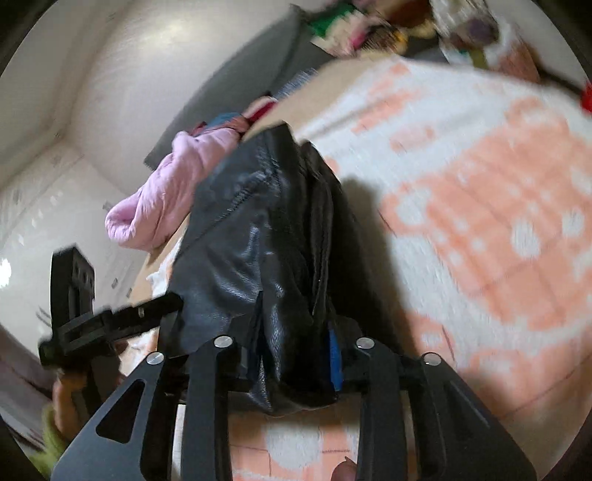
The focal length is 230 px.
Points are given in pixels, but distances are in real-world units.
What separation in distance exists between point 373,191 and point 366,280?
0.386 feet

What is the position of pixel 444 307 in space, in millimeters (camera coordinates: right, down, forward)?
(92, 39, 113)

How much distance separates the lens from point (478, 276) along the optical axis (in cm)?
10.6

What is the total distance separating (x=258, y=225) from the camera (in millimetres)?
157

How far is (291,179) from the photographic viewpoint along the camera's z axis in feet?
0.551

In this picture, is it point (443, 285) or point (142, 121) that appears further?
point (142, 121)

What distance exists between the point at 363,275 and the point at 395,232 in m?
0.055

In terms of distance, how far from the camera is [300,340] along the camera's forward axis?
0.304 ft

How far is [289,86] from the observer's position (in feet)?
4.849

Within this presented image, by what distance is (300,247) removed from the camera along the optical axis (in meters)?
0.132

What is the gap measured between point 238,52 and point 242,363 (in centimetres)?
223.5

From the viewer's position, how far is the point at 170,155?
1191 millimetres

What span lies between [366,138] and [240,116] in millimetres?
1389

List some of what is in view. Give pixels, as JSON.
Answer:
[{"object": "leather garment", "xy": [266, 237]}]

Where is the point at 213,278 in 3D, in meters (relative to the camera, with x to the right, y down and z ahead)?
(-0.063, 0.028, 0.169)

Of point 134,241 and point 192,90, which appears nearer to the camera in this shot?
point 134,241

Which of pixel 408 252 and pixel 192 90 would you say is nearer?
pixel 408 252

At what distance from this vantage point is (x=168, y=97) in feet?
5.524
